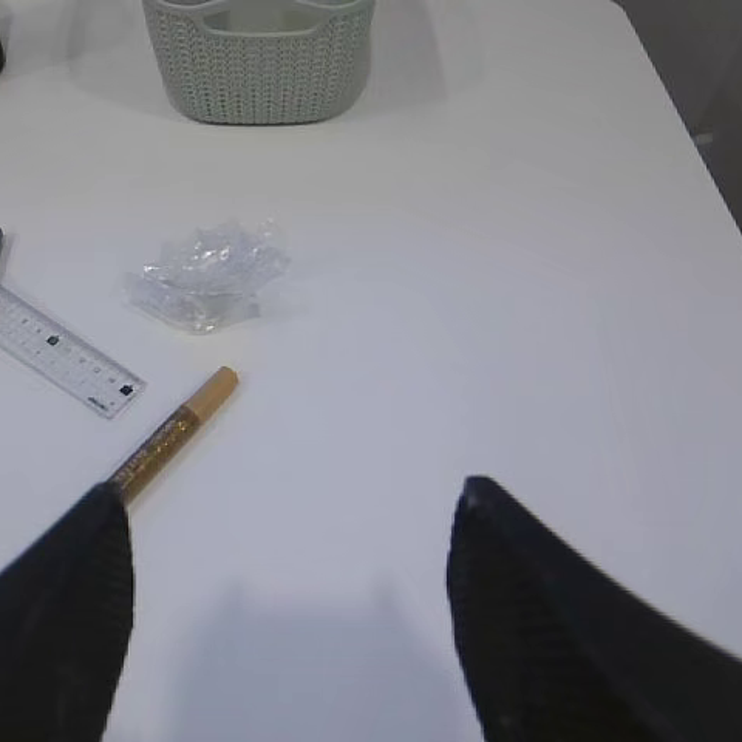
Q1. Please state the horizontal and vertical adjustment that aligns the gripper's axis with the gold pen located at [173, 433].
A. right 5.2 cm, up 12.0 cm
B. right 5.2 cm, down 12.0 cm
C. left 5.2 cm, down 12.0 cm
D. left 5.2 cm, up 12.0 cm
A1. C.

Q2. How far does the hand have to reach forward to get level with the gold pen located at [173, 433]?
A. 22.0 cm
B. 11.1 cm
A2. A.

